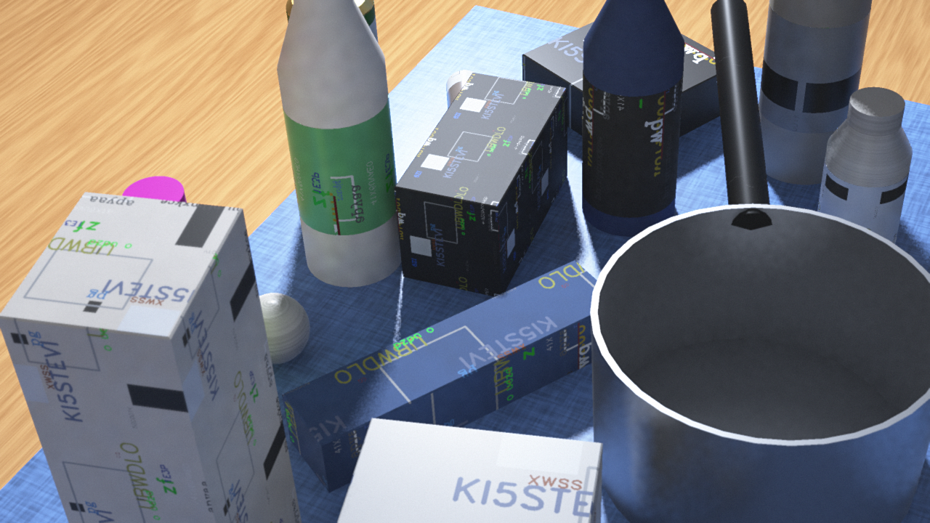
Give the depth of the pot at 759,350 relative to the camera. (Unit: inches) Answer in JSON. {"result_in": 30.8}
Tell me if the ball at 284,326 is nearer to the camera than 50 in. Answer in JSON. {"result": true}
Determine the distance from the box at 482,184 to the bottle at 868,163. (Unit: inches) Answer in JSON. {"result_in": 8.5}
